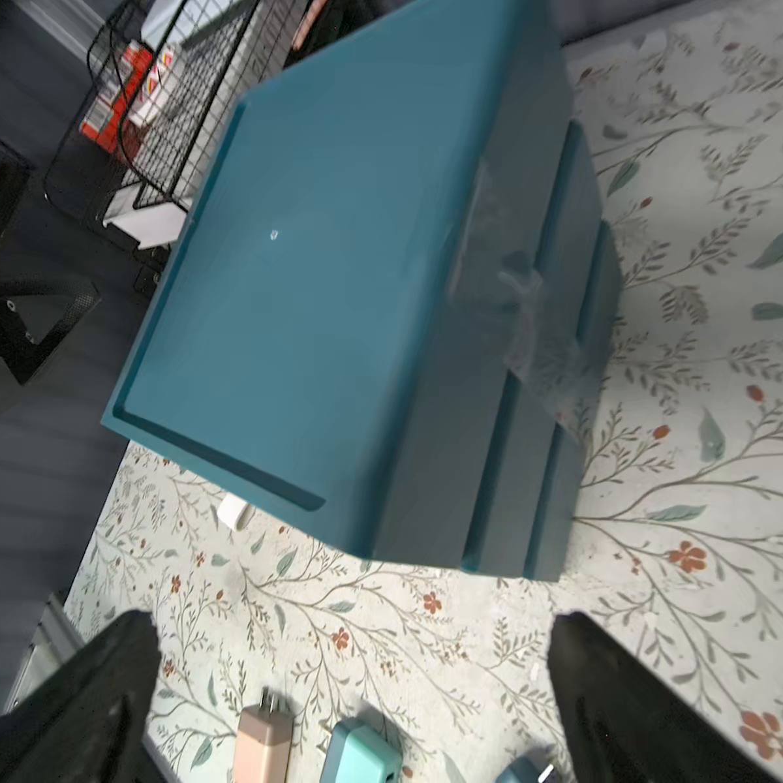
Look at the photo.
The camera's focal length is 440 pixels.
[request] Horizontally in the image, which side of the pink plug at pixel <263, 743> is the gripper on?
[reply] right
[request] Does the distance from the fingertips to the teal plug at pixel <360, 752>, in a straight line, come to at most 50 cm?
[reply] Yes
